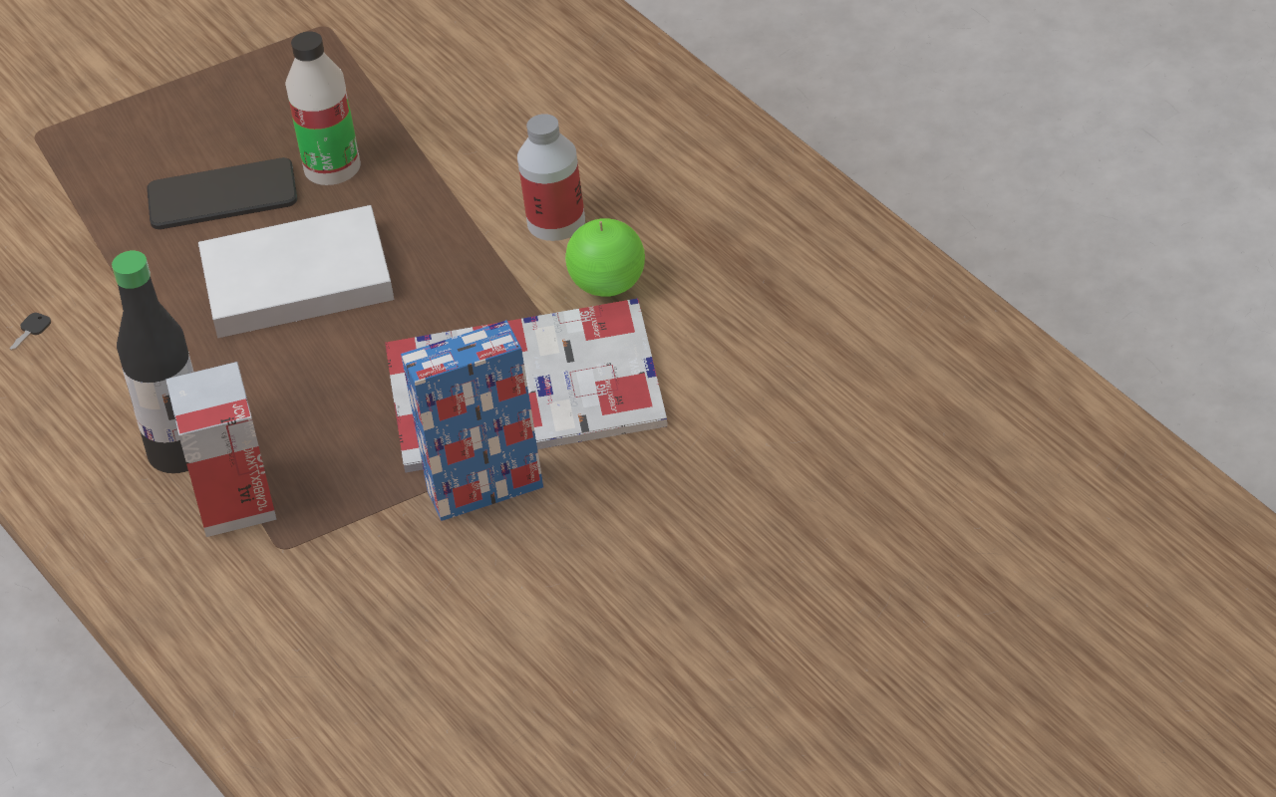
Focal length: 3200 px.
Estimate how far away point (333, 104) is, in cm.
310.0
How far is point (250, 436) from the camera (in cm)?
276.5
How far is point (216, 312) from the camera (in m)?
3.00
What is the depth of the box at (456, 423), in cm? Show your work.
Actual size ≈ 10.3 cm
Opposite edges: (415, 431), (530, 409)
Size in pixels = √((530 - 415)² + (431 - 409)²) = 117 px
Depth = focal length · actual size / size in pixels = 3200 · 10.3 / 117 = 281.7 cm
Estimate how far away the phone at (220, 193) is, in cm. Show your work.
Actual size ≈ 14.5 cm
Opposite edges: (149, 206), (294, 180)
Size in pixels = √((294 - 149)² + (206 - 180)²) = 147 px
Depth = focal length · actual size / size in pixels = 3200 · 14.5 / 147 = 315.6 cm
